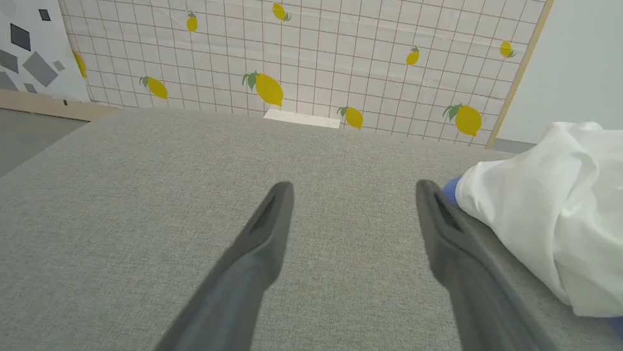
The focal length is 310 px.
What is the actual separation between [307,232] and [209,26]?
77.7 cm

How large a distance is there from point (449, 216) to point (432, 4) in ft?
2.627

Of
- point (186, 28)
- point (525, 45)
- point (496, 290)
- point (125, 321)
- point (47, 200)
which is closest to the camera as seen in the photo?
point (496, 290)

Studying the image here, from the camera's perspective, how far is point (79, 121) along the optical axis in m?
1.082

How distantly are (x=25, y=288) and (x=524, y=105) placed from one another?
1.210 metres

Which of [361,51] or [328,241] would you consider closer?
[328,241]

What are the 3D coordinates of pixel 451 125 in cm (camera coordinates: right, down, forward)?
(41.3, -14.9, 87.6)

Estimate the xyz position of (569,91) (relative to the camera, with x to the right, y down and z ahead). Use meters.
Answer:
(0.839, -0.273, 0.914)

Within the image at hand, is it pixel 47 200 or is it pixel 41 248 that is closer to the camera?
pixel 41 248

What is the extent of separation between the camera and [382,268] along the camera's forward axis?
22.2 cm

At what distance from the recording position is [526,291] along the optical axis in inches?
8.19

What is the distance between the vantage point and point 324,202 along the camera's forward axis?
0.914 ft

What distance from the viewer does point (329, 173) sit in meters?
0.315

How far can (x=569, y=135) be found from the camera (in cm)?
21.8

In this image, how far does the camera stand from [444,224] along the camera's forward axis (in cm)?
8.2

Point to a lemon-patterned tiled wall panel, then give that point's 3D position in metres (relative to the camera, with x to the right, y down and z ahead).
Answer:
[317, 32], at (0.017, -0.368, 0.796)

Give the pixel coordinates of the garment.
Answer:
(592, 238)

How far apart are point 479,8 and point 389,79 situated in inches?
10.64

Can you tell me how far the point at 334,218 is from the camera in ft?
0.856
